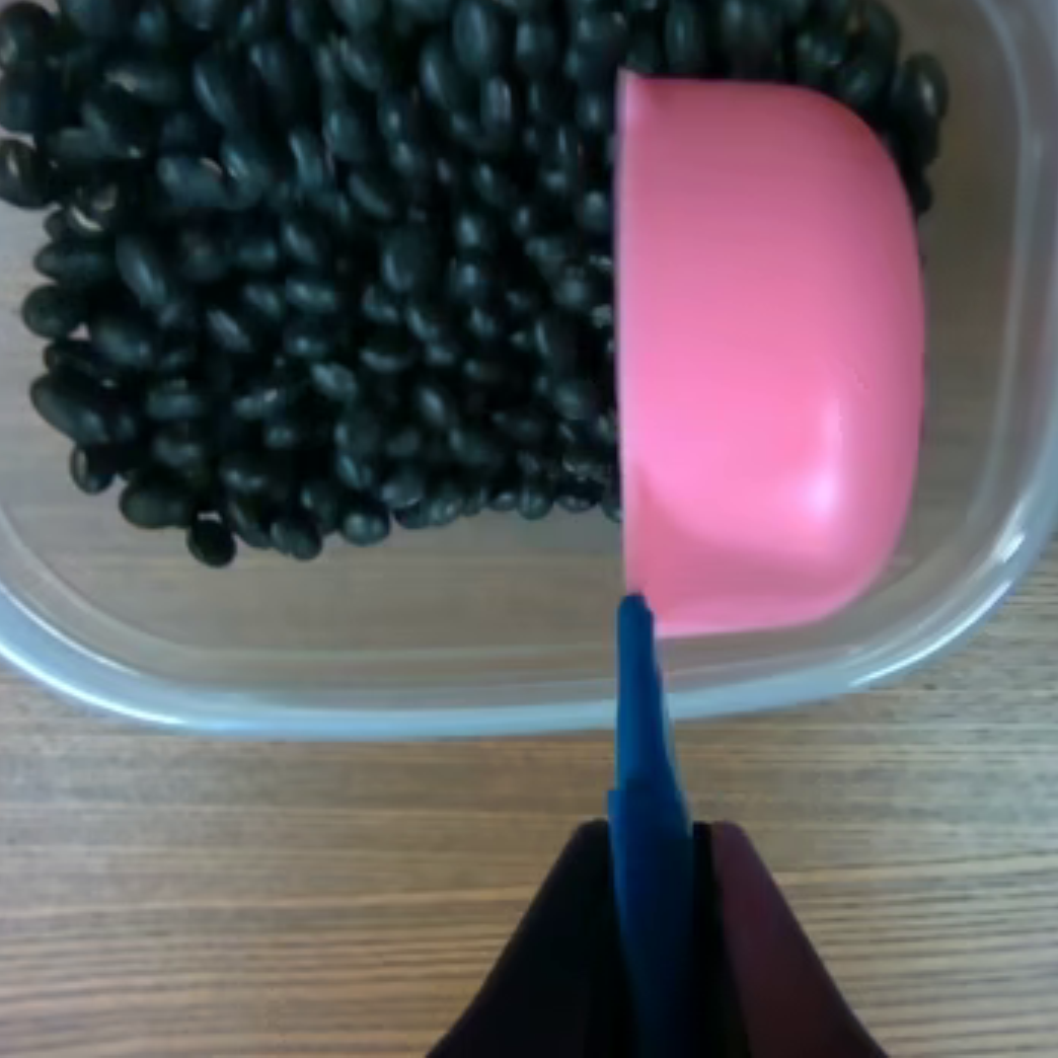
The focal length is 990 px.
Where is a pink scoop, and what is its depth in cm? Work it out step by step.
Pixel: (767, 241)
Opposite edges: (770, 86), (770, 627)
Size in pixels = 627 - 86 = 541 px
True size ≈ 6.9 cm
Depth = focal length * true size / size in pixels = 990 * 6.9 / 541 = 12.6 cm
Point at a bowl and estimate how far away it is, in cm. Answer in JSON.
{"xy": [421, 636], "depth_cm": 22.2}
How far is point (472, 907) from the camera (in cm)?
25.3
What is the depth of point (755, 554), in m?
0.121
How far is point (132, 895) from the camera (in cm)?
24.4
